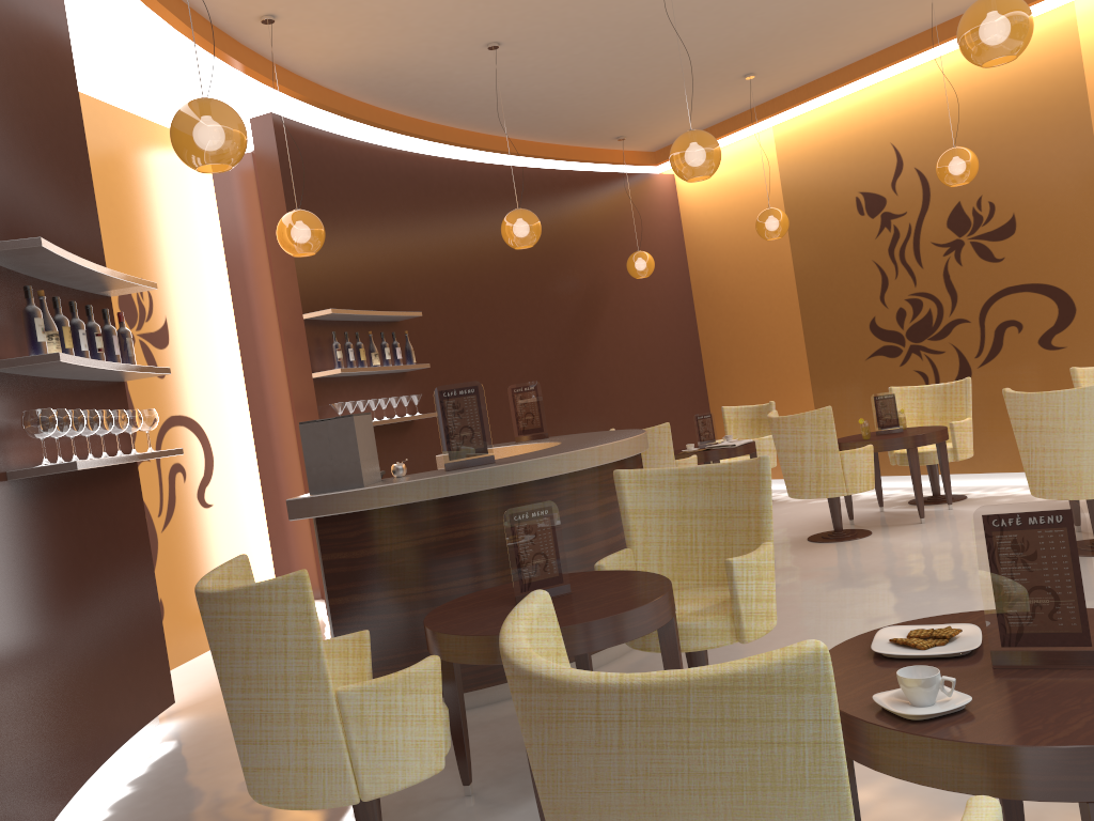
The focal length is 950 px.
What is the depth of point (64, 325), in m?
4.042
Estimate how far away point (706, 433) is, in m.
9.165
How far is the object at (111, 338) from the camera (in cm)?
458.1
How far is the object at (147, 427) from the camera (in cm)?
483.5
